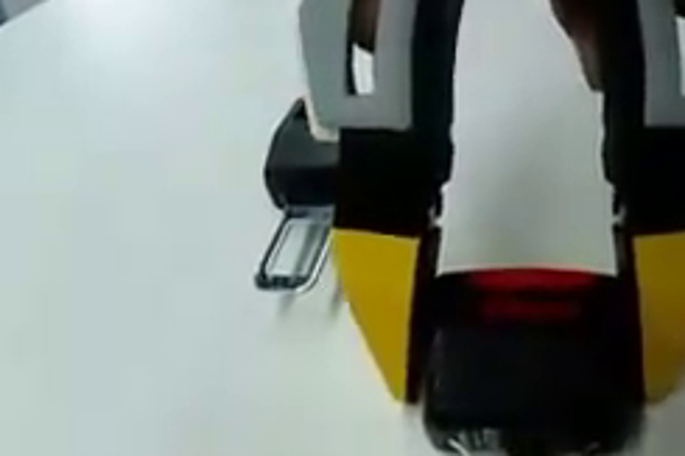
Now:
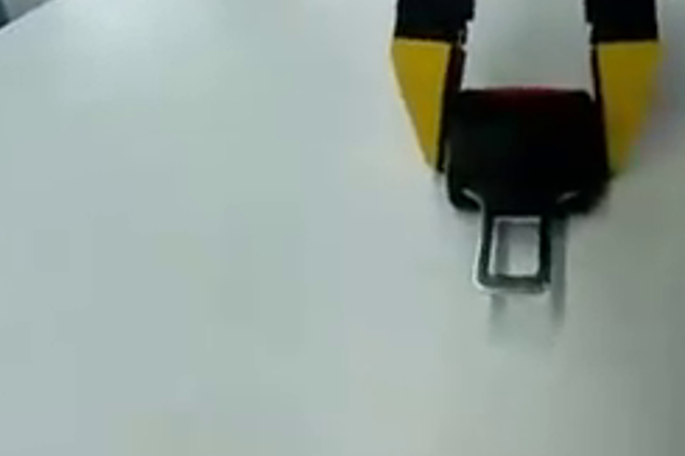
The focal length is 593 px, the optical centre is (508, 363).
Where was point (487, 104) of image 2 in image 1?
moved
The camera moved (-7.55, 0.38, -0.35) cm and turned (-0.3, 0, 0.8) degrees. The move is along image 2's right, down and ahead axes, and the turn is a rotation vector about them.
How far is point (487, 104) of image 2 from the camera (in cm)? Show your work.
In image 1: it moved, so can't triangulate
Depth by eye ≈ 19.3 cm
